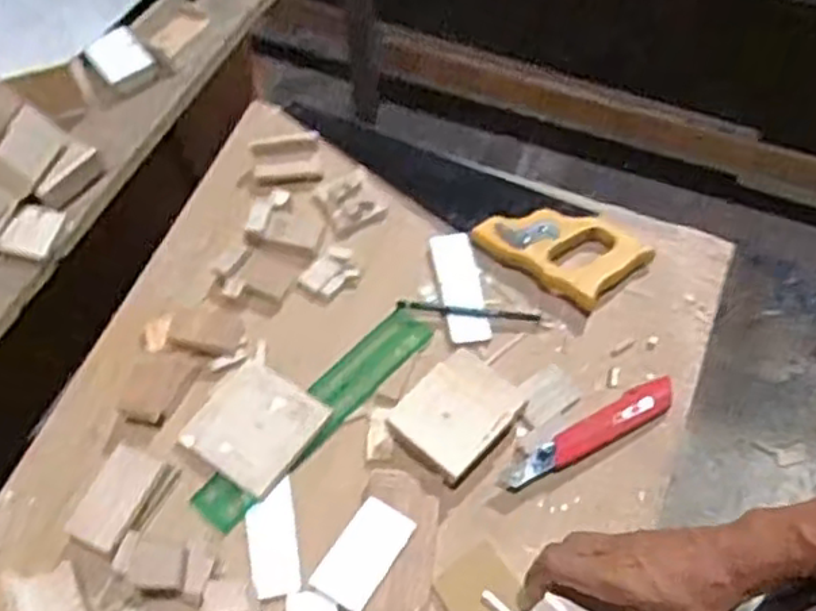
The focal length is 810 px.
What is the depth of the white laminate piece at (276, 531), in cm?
64.7
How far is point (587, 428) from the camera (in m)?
0.67
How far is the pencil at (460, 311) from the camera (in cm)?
73.2
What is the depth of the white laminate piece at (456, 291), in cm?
74.8
